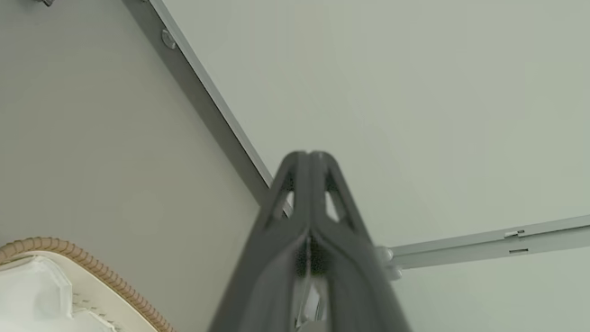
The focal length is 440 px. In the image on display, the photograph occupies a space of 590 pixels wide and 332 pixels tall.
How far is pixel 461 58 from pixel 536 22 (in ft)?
0.350

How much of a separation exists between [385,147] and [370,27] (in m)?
0.221

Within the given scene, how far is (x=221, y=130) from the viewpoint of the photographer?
2.891ft

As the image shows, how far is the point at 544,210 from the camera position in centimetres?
78.8

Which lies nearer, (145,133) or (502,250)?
(145,133)

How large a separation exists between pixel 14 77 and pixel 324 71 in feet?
1.402

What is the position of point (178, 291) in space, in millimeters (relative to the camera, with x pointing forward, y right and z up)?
(687, -179, -194)

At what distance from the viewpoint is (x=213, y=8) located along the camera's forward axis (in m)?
0.662

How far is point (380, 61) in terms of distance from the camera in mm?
665

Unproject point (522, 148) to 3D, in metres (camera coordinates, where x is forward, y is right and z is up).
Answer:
(0.715, 0.374, 0.030)

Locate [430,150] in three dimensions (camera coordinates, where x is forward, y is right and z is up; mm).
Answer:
(752, 233, 27)

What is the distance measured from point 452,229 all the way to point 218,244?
1.478 feet

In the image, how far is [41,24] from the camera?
56.3cm

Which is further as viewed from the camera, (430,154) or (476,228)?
(476,228)

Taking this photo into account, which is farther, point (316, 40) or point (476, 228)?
point (476, 228)

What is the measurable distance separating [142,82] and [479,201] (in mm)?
628

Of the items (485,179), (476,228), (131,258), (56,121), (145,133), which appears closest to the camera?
(56,121)

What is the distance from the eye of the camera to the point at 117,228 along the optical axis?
0.609 meters

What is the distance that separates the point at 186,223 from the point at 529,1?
23.93 inches

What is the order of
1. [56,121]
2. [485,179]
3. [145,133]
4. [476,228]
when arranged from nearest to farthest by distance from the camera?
[56,121] < [145,133] < [485,179] < [476,228]

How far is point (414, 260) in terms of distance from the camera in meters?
0.946

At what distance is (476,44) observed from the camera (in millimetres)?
619

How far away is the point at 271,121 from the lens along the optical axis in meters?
0.780
